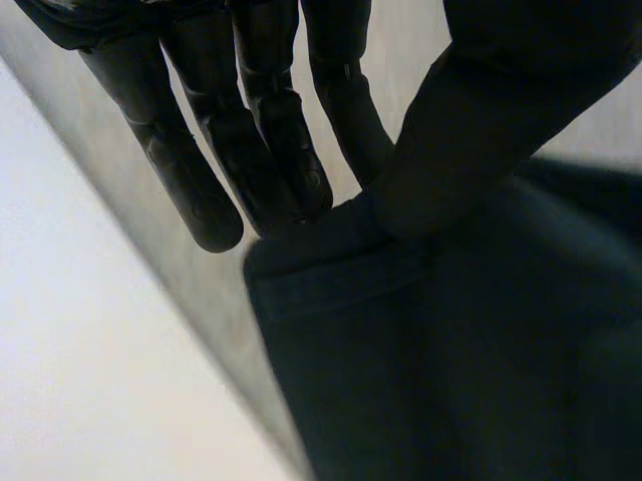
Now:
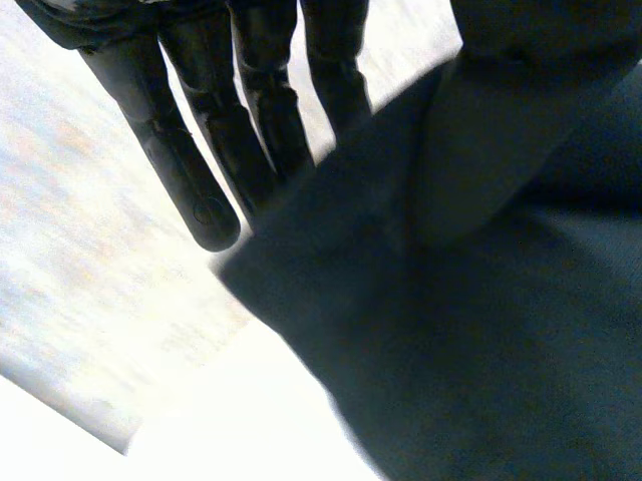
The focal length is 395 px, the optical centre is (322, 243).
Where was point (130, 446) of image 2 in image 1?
out of view
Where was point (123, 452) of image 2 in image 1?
out of view
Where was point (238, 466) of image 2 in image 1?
out of view
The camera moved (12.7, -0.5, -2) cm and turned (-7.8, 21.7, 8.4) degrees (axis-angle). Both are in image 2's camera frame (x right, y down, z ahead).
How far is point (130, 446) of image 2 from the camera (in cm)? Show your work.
Same point in image 1: out of view, so can't triangulate
Estimated depth: about 65.4 cm
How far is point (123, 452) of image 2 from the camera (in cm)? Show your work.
Same point in image 1: out of view, so can't triangulate
Estimated depth: about 65.1 cm
